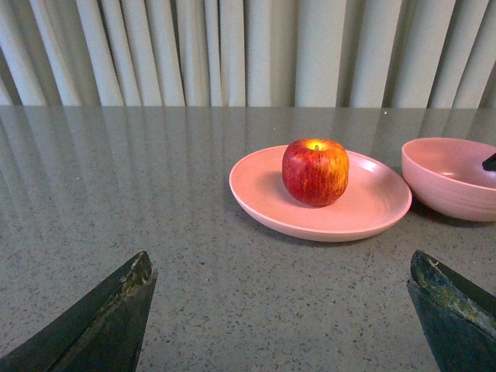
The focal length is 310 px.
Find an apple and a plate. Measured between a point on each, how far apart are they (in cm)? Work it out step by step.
Apple: pixel (315, 171), depth ~ 29.5 cm
Plate: pixel (371, 210), depth ~ 32.3 cm
Offset across the image ~ 7.6 cm
Depth offset = 32.3 - 29.5 = 2.8 cm
Distance = sqrt(offset across the image**2 + depth offset**2) = sqrt(7.6**2 + 2.8**2) = 8.1 cm
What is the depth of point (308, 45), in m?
0.654
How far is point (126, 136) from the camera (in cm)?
54.1
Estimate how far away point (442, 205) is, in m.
0.300
